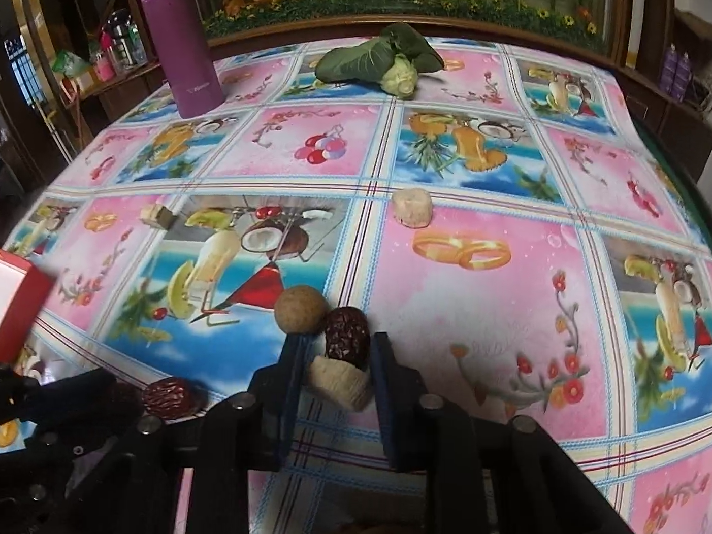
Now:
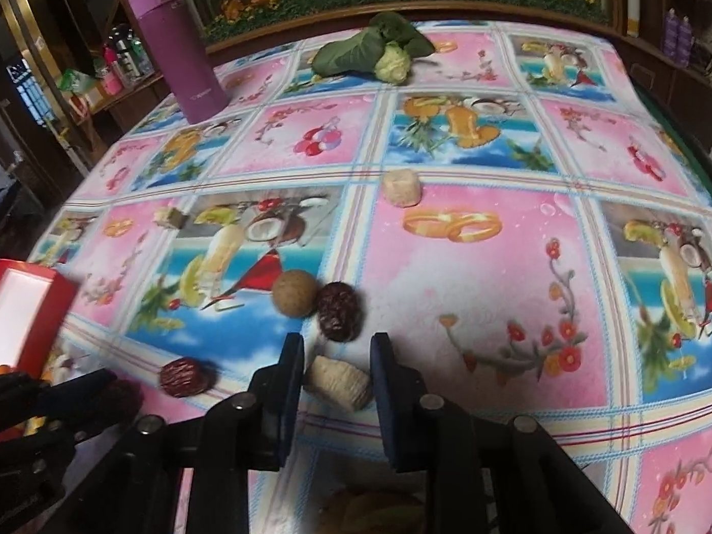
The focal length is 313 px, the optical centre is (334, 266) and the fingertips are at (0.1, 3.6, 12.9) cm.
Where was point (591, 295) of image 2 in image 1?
[594, 328]
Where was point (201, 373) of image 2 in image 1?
[192, 396]
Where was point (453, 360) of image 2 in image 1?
[463, 391]
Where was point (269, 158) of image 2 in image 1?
[267, 162]
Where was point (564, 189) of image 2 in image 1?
[569, 221]
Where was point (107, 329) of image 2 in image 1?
[84, 333]
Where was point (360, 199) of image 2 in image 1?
[367, 215]
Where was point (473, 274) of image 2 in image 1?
[483, 303]
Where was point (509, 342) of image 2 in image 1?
[517, 375]
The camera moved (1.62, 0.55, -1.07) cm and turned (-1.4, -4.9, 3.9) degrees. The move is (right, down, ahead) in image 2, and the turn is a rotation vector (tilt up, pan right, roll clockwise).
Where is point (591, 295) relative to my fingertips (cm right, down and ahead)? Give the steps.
Same point in image 1: (594, 328)
Lens distortion: too large to triangulate
Estimated depth ~ 11.5 cm
Right of the camera ~ 12.7 cm
Down from the camera ~ 1.4 cm
Offset = (right, down, depth) - fingertips = (12.7, 1.4, 11.5) - (0.1, 3.6, 12.9) = (12.6, -2.2, -1.4) cm
If I closed now, would that point be between the fingertips? no
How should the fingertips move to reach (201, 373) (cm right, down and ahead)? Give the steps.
Same point in image 1: (192, 396)
Lens distortion: large, but it has little effect on this depth
With the camera's turn undone = (192, 396) rotated by (1.4, 4.9, -3.9) degrees = (233, 391)
Parallax in x = 233 - 201 = 32 px
Pixels from centre = 233 - 334 = -101 px
Depth = (focal length * move right - pixels from centre * move ahead) / parallax = (313 * 1.62 - (-101) * (-1.07)) / 32 = (507.06 - 108.07) / 32 = 398.99 / 32 = 12.5 cm
Right of the camera ~ -5.9 cm
Down from the camera ~ 4.8 cm
Offset = (right, down, depth) - fingertips = (-5.9, 4.8, 12.5) - (0.1, 3.6, 12.9) = (-6.0, 1.2, -0.4) cm
If I closed now, would that point be between the fingertips? no
